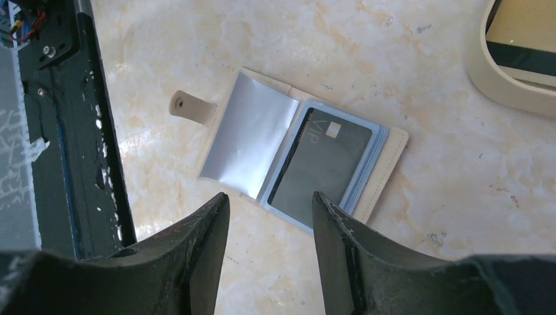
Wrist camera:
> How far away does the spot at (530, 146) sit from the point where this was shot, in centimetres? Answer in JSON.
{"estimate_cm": 18.4}
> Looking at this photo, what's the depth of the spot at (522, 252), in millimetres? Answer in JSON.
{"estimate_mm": 181}
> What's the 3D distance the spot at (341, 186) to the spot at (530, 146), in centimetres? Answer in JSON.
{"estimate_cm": 12.5}
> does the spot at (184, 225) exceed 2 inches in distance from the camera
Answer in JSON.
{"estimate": true}
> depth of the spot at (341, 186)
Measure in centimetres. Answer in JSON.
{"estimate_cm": 21.0}
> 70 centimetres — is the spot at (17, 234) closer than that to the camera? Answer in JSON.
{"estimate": true}
